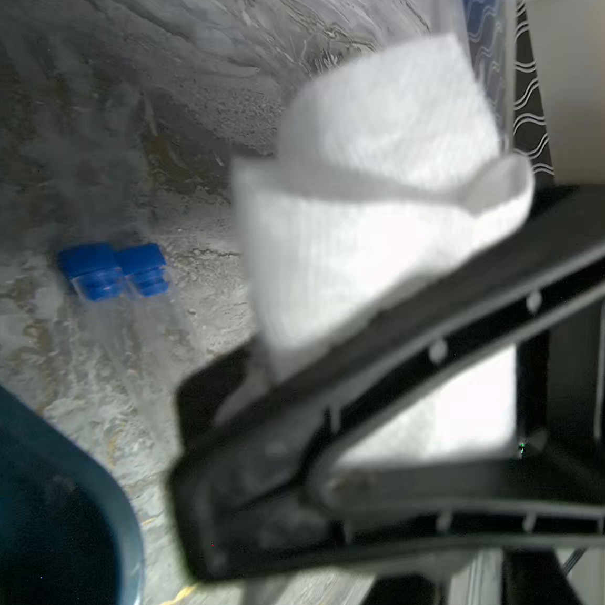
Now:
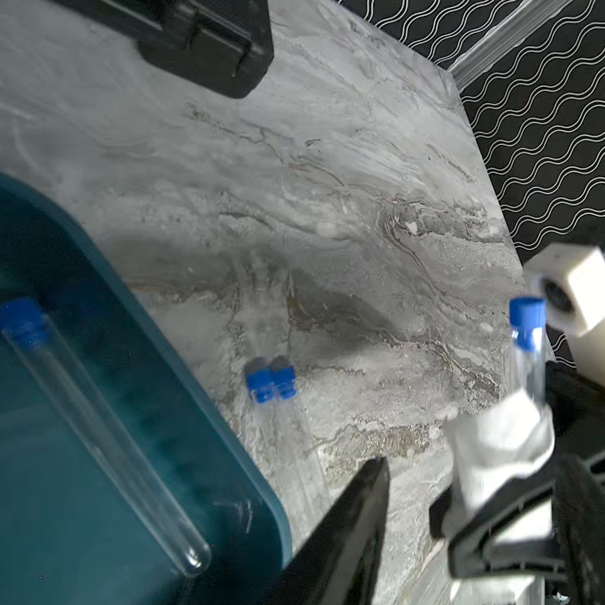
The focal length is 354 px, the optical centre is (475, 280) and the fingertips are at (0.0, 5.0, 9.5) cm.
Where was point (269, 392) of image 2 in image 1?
[113, 282]
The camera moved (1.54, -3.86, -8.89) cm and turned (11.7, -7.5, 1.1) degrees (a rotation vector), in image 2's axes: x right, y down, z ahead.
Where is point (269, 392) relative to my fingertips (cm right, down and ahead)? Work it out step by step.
Same point in image 1: (113, 282)
Lens distortion: small
With the camera's turn undone = (113, 282) rotated by (-11.7, 7.5, -1.1) degrees = (191, 357)
Disparity in x = 191 - 269 = -78 px
Pixels from centre = 191 - 475 = -284 px
Depth = (focal length · move right - pixels from centre · move ahead) / disparity = (354 · 1.54 - (-284) · (-8.89)) / (-78) = (545.16 - 2524.76) / (-78) = -1979.6 / (-78) = 25.4 cm
Right of the camera ≈ -14.8 cm
Down from the camera ≈ 7.5 cm
Offset = (right, down, depth) - fingertips = (-14.8, 7.5, 25.4) - (0.0, 5.0, 9.5) = (-14.8, 2.5, 15.9) cm
Between the fingers? no
